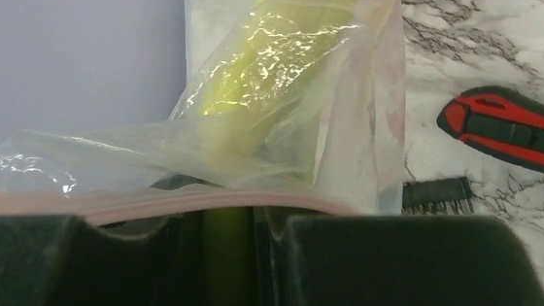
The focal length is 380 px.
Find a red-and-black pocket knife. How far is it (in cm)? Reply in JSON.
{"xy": [498, 121], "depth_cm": 21.7}
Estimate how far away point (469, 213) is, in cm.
25.4
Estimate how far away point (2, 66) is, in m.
0.413
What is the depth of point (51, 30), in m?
0.439
